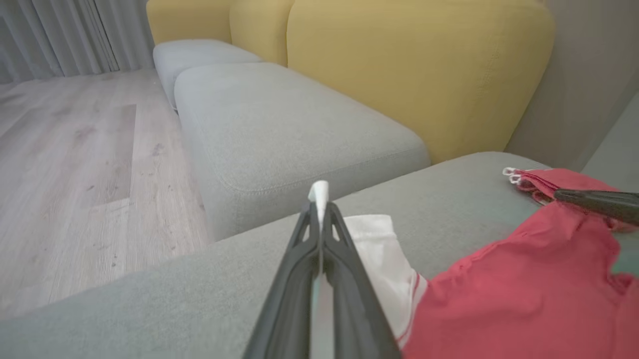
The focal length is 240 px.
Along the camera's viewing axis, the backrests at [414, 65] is 0.68 m out.
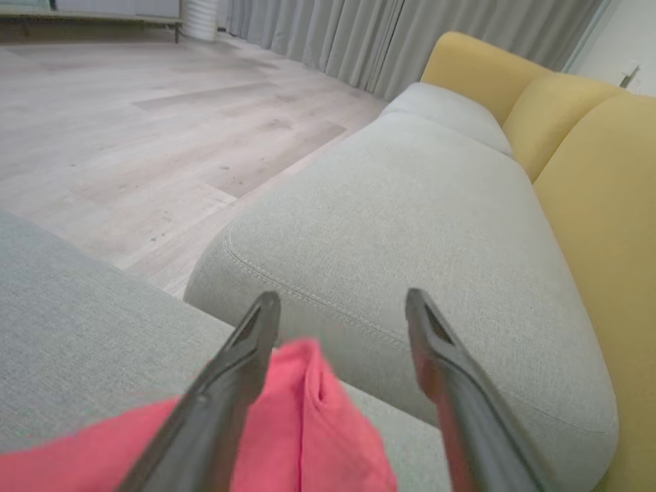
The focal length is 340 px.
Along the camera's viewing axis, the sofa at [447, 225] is 0.53 m out.
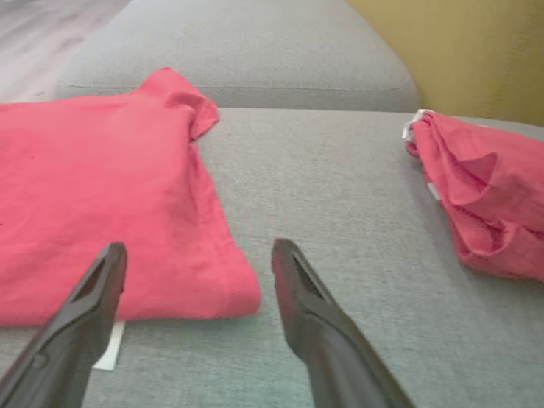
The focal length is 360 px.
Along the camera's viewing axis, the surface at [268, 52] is 0.54 m out.
